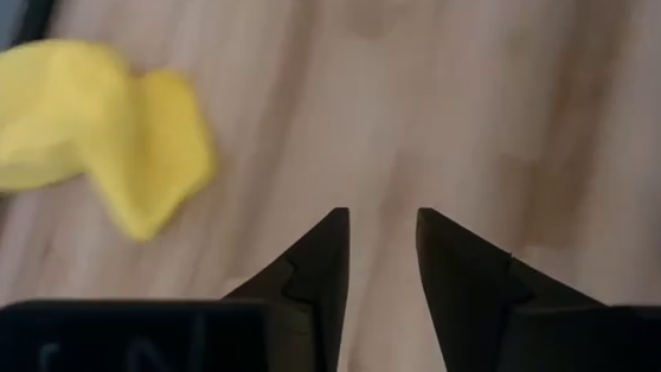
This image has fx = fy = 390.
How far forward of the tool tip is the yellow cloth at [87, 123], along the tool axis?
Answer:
The yellow cloth at [87, 123] is 0.224 m ahead.
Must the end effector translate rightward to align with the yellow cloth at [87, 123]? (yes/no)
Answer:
No
